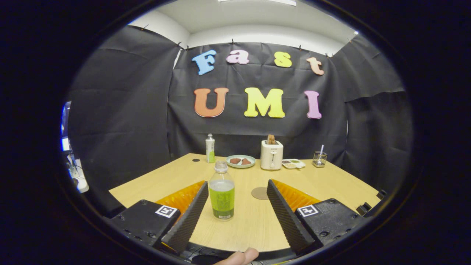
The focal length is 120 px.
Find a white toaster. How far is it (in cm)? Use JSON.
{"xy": [272, 154], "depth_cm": 64.4}
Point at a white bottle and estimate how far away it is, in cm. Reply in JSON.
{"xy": [209, 148], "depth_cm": 77.4}
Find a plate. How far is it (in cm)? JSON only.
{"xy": [240, 161], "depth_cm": 80.4}
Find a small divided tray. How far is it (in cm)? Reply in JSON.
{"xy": [293, 163], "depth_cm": 70.9}
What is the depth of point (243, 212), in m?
0.288
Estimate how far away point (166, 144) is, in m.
0.969
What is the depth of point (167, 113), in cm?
97.6
